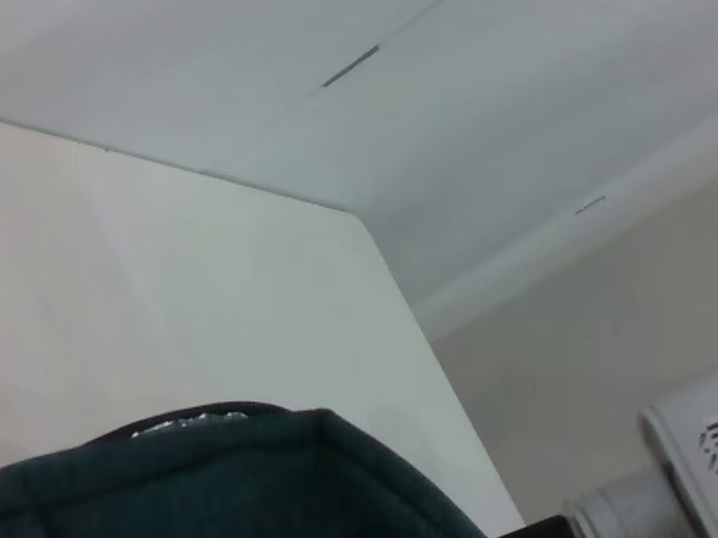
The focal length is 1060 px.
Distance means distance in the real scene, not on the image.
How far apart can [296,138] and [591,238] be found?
31.79 inches

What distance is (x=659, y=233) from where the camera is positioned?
146.2 cm

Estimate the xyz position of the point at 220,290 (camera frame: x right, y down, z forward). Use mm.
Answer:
(-80, 13, 613)

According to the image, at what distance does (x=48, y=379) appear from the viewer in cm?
43.5

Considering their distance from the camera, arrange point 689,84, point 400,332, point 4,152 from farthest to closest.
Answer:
point 689,84 > point 400,332 > point 4,152

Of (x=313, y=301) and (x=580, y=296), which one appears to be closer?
(x=313, y=301)

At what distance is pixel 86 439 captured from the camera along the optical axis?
0.435m

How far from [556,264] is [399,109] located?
792 mm

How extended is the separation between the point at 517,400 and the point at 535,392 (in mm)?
29

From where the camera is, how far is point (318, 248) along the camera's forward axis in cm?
78.4

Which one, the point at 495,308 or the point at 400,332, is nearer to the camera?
the point at 400,332

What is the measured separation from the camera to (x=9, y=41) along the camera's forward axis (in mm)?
462

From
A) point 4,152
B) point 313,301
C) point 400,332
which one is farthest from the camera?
point 400,332

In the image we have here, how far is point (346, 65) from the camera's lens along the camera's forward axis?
0.632m

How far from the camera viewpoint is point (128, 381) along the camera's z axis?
482 millimetres

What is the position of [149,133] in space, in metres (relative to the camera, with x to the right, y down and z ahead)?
(-0.117, -0.076, 0.596)

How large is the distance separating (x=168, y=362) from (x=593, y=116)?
54.6 cm

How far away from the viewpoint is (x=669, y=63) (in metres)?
0.905

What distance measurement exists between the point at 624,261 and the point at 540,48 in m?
0.786

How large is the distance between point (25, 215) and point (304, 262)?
283 millimetres

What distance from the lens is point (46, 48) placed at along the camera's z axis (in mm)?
480

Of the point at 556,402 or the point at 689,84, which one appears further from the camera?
the point at 556,402

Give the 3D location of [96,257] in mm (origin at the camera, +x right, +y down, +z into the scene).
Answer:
(-128, -6, 521)
